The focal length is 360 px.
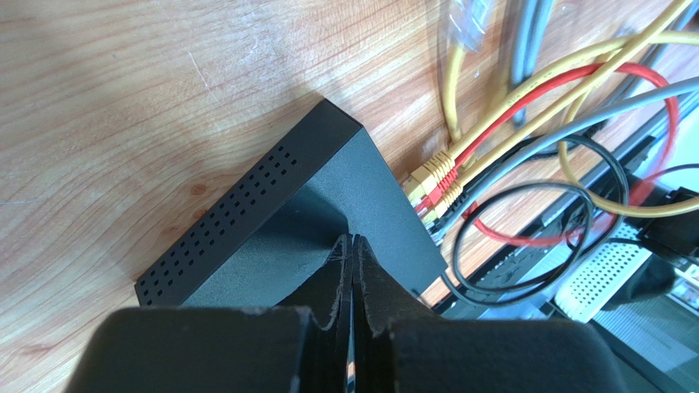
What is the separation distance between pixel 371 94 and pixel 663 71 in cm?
40.8

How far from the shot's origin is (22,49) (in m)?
0.078

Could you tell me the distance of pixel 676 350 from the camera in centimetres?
341.2

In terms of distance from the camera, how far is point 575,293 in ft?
2.746

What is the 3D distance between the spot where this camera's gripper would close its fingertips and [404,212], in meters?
0.032

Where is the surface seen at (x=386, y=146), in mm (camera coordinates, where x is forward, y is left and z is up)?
(173, -16, 26)

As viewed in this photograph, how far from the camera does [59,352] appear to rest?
12.9 centimetres

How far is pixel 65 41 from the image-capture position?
0.268 ft

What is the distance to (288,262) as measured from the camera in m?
0.135

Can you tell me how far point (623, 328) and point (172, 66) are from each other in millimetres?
4715

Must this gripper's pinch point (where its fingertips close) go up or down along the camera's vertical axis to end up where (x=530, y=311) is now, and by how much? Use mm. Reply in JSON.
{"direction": "down", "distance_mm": 240}

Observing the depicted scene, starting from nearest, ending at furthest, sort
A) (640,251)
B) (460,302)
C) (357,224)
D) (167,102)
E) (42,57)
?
(42,57), (167,102), (357,224), (460,302), (640,251)

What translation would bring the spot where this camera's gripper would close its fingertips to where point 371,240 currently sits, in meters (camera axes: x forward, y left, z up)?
(0.013, -0.008, 0.000)

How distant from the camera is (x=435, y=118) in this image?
0.184 metres

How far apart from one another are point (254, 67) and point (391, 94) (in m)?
0.065

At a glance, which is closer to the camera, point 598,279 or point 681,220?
point 681,220

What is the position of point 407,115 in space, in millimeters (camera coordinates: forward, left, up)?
(170, -25, 40)

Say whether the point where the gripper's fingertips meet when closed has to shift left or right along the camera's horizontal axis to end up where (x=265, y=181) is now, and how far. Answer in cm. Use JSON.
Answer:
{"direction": "left", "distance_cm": 3.1}

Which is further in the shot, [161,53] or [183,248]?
[183,248]

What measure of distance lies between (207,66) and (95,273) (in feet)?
0.263

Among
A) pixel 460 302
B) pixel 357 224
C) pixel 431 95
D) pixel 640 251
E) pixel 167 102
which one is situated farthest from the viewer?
pixel 640 251

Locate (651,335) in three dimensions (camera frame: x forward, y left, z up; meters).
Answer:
(3.515, -2.980, -1.359)

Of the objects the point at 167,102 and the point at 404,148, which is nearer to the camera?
the point at 167,102

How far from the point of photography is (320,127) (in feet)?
0.417

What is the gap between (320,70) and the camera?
12.7 centimetres

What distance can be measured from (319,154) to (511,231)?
1.058 feet

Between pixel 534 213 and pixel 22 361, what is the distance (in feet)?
1.395
